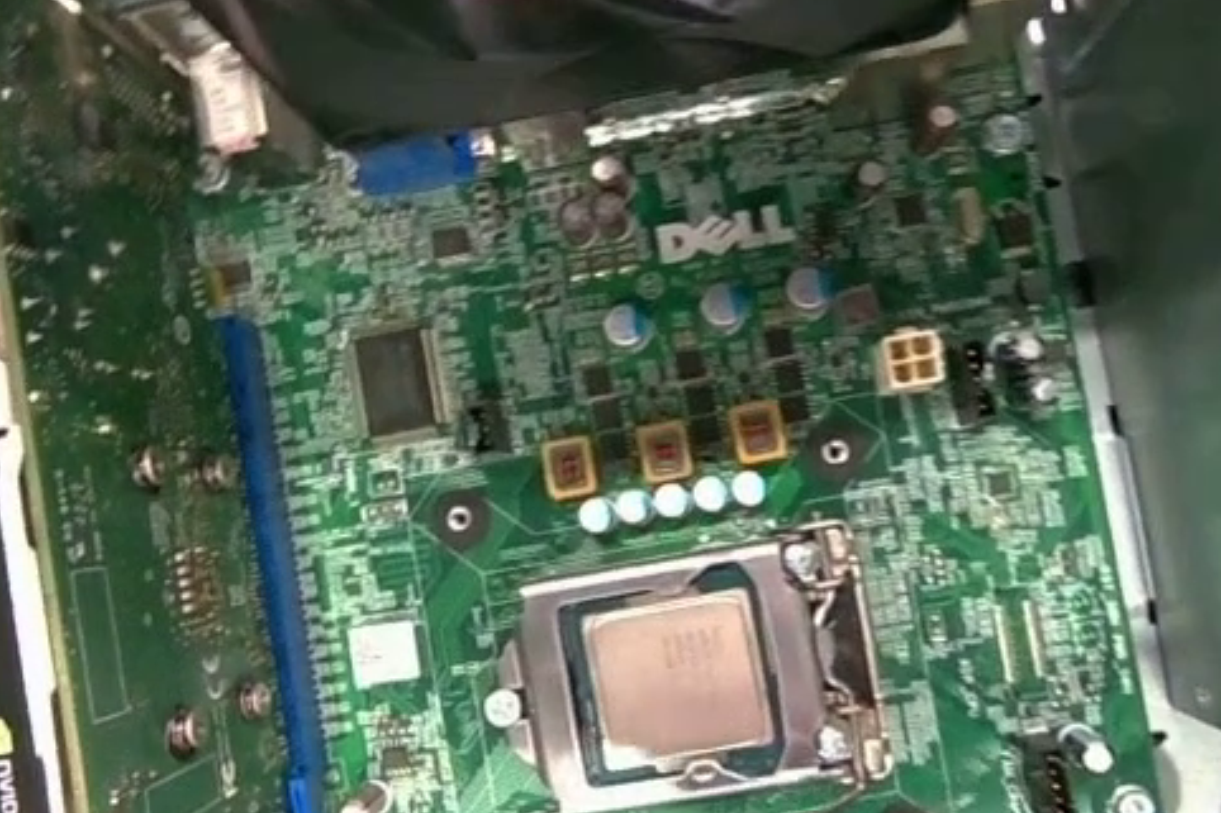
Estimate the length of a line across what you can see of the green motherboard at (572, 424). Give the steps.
Actual span: about 17.9 cm
Endpoints: (35, 523), (1069, 333)
Span in the image = sqrt((1069 - 35)^2 + (523 - 333)^2) = 1051 px
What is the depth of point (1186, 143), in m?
0.159
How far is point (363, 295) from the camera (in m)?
0.202
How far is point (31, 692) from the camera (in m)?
0.131
